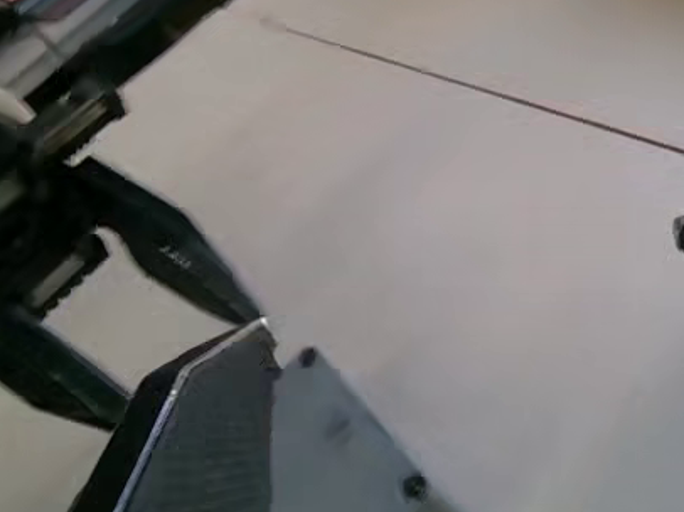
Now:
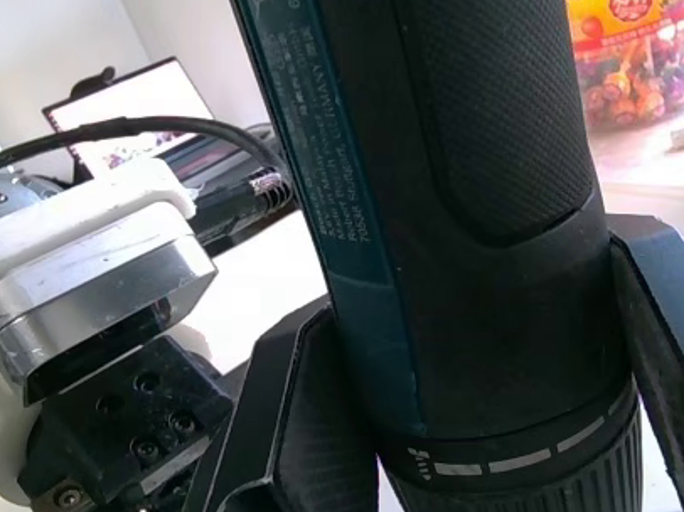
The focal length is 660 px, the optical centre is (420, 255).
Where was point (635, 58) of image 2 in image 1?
out of view
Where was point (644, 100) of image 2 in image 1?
out of view
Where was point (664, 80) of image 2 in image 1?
out of view
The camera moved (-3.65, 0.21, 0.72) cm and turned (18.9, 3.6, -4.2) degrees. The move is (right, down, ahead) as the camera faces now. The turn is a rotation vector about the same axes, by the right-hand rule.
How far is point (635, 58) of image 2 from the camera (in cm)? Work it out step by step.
In image 1: out of view, so can't triangulate
Depth by eye ≈ 57.2 cm
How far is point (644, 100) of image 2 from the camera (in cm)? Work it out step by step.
In image 1: out of view, so can't triangulate
Depth by eye ≈ 58.8 cm
